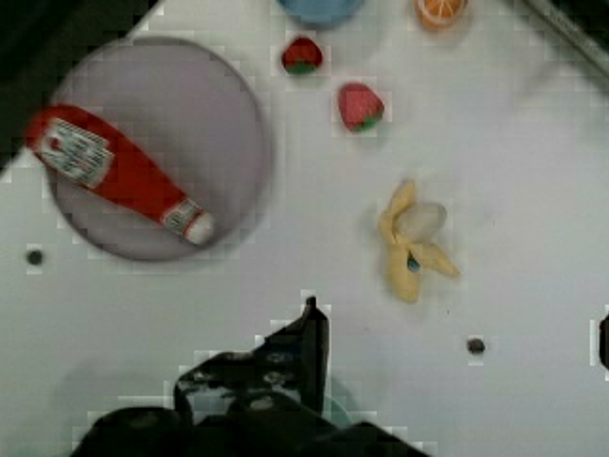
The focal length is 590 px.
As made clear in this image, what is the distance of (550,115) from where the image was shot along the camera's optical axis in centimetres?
60.4

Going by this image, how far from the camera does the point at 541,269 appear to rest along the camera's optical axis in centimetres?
60.9

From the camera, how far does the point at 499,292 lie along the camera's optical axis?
611 mm

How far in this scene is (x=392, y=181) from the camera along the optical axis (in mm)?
612

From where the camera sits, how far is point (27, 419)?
63.3 centimetres

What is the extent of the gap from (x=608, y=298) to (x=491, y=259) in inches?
5.21

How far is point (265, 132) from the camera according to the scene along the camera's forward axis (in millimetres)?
610

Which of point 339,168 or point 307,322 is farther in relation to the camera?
point 339,168

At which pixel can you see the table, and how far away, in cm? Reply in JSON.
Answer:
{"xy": [524, 218], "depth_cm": 60.8}

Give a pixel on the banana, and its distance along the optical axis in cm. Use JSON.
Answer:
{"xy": [412, 240], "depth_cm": 57.6}

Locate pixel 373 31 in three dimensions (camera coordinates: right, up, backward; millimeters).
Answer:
(72, 205, -604)

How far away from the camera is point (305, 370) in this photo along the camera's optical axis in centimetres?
12.0

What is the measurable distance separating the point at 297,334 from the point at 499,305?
518 mm

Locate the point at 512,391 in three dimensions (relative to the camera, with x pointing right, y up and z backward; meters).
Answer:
(0.221, -0.173, -0.613)

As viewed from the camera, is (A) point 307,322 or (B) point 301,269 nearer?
(A) point 307,322

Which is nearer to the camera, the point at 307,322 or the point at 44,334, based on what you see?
the point at 307,322

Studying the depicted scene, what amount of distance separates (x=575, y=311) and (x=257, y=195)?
0.359m

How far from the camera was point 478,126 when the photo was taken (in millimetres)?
606

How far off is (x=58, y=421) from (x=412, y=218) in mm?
421
